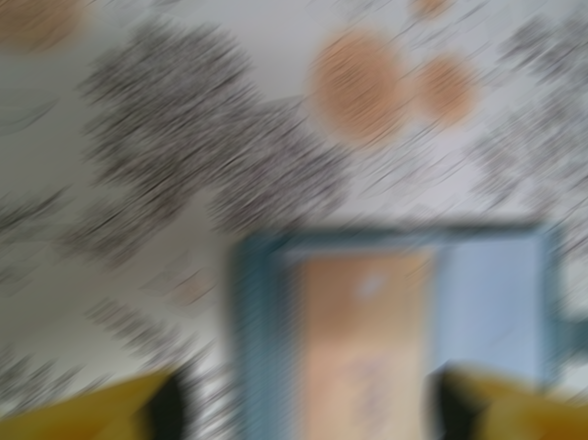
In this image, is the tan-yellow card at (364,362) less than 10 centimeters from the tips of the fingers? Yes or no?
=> Yes.
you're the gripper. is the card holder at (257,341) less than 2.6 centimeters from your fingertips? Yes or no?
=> No.
